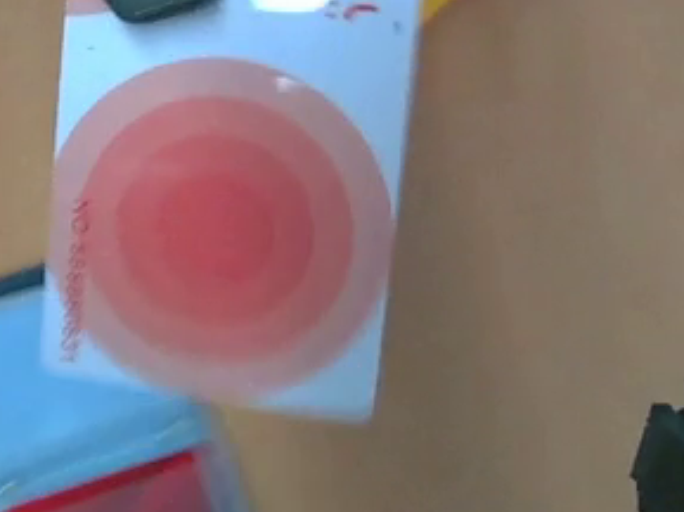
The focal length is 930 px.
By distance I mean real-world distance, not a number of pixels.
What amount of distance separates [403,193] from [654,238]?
160mm

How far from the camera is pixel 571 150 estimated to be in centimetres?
54.0

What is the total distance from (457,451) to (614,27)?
29.4cm

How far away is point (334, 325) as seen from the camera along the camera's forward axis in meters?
0.14

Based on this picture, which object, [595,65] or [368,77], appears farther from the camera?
[595,65]

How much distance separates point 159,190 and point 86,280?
18 mm

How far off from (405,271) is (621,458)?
0.14m

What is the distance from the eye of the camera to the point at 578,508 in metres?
0.47

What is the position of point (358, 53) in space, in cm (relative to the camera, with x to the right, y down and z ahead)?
(0.2, -2.8, 12.8)

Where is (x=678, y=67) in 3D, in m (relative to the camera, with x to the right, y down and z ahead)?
(0.208, -0.119, 0.606)

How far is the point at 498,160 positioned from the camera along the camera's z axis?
513 mm

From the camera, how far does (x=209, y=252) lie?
13.5cm

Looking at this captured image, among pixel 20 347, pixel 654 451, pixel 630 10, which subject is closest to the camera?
pixel 654 451

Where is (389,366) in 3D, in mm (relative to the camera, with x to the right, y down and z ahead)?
(20, 49, 445)

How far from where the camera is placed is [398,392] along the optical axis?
0.44 metres

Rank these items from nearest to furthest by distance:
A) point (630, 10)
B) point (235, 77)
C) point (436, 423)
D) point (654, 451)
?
1. point (654, 451)
2. point (235, 77)
3. point (436, 423)
4. point (630, 10)

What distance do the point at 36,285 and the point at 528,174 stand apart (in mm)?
275

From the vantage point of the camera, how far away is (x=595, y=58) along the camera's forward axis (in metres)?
0.57

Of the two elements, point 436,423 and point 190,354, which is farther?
point 436,423

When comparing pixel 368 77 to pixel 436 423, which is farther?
pixel 436 423

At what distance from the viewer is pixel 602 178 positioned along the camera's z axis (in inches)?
21.47

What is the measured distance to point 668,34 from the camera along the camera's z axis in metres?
0.61
